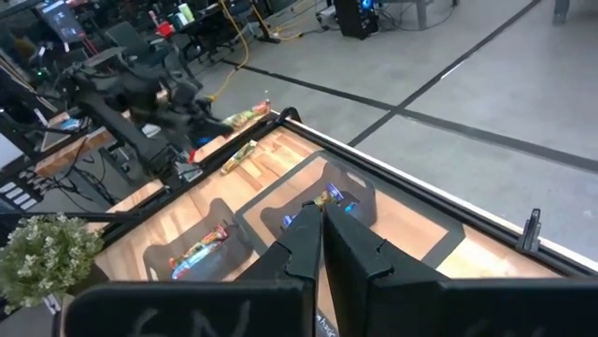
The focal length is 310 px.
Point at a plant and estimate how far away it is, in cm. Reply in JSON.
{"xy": [49, 253], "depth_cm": 57.0}
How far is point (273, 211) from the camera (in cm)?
60.6
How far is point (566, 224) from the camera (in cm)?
126.5
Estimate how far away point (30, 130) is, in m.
1.647
